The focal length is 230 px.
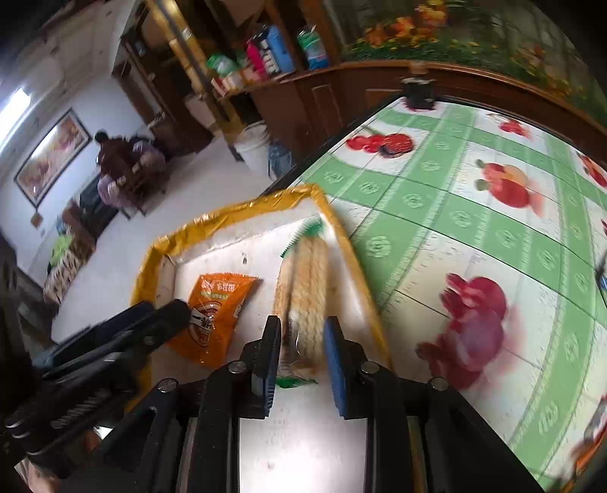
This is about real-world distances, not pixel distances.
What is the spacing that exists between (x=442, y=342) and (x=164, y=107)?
3.823 meters

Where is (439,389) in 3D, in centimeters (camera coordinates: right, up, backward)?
(4.8, -4.4, -6.1)

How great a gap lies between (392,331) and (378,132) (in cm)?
28.6

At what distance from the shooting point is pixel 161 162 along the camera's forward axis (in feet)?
8.468

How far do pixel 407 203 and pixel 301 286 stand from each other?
14.1 centimetres

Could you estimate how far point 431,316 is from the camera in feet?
0.467

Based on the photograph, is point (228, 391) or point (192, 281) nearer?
point (228, 391)

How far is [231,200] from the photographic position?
1.786 m

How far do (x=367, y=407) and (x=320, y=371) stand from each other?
81 millimetres

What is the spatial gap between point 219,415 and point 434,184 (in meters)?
0.260

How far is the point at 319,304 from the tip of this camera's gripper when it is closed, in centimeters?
1.8

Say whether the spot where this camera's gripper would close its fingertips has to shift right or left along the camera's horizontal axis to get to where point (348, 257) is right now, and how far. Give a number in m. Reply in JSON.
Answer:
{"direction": "right", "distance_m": 0.030}

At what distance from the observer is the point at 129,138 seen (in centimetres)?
300.6

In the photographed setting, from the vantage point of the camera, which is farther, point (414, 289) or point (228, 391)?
point (414, 289)

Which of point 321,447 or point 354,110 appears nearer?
point 321,447

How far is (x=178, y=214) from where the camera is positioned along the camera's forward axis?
6.726 feet

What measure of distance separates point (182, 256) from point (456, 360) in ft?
0.867

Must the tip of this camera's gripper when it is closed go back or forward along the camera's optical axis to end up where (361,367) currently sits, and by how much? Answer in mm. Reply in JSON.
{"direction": "back", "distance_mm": 51}

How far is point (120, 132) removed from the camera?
2.828 m

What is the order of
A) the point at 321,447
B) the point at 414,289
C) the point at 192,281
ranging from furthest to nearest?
1. the point at 192,281
2. the point at 414,289
3. the point at 321,447

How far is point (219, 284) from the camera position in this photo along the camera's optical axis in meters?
0.197

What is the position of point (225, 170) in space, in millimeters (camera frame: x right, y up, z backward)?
(-766, 941, -2193)

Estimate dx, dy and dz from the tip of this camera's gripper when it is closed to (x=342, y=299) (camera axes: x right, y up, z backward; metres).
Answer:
(0.030, 0.009, -0.037)

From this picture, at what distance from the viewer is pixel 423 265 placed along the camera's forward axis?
16.6 cm

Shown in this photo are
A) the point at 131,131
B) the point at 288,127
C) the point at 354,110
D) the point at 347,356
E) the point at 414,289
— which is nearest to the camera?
the point at 347,356

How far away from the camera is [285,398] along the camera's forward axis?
0.140 m

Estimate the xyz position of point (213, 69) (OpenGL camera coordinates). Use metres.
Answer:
(-0.653, 1.458, -1.228)
